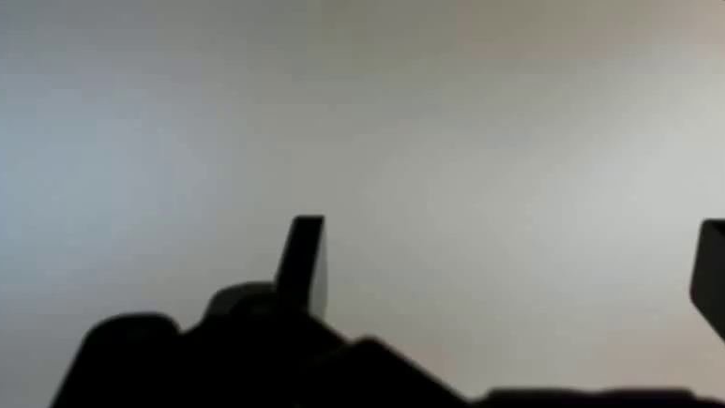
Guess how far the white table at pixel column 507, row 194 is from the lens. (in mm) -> It's roughly 461 mm from the lens.
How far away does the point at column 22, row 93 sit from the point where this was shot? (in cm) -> About 51.9 cm.
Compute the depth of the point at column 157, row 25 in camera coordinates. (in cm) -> Its depth is about 48.3 cm.
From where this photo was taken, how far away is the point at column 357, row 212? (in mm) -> Somewhere near 487 mm.
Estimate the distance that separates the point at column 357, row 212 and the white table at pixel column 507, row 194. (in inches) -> Looks like 4.1 in.
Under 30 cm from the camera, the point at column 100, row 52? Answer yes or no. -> no
